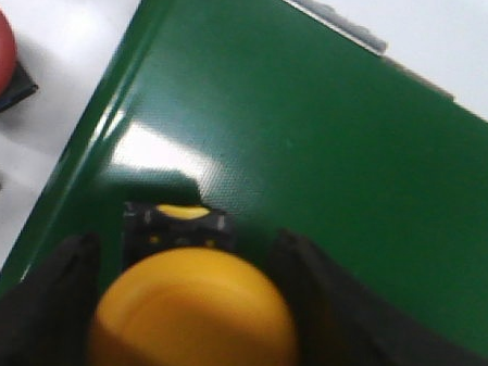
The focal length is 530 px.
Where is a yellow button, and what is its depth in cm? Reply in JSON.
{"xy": [191, 329], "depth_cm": 10.1}
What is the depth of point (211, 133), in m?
0.17
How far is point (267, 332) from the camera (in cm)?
10.1
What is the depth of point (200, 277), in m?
0.10
